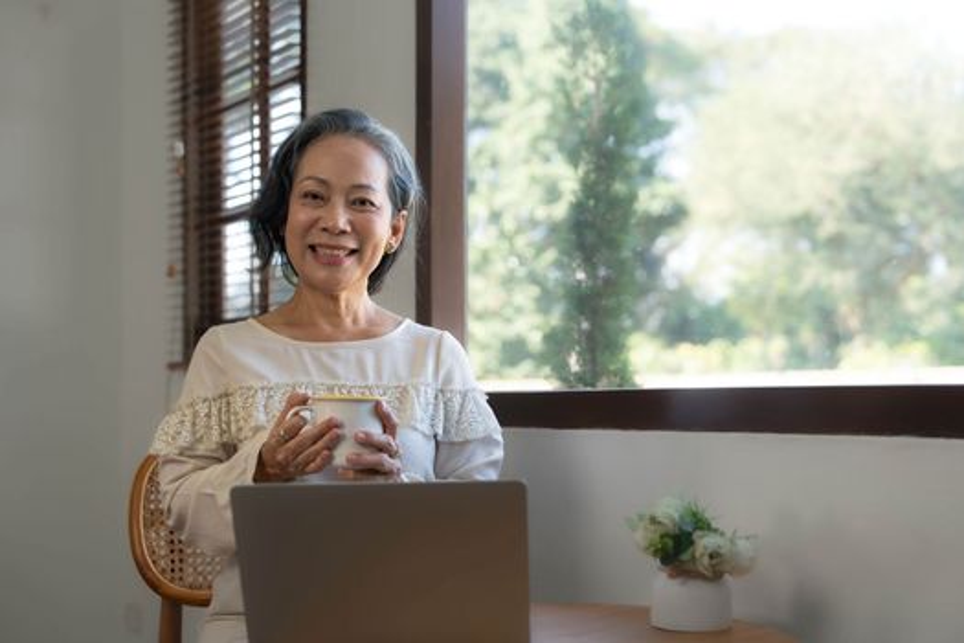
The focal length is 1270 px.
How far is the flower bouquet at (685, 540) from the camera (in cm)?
162.9
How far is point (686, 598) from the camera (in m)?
1.608
